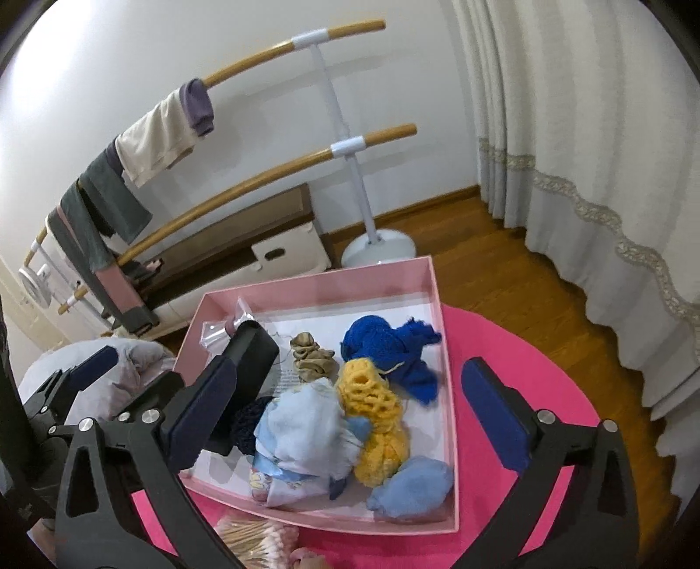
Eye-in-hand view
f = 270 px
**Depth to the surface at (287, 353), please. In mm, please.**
about 278 mm

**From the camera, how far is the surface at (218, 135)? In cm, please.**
about 104.3 cm

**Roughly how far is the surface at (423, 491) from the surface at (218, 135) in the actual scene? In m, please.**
about 1.398 m

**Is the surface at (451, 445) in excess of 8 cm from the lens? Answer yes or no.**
yes

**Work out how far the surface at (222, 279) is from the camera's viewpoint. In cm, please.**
about 118.0 cm

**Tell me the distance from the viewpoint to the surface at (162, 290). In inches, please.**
about 47.8 in

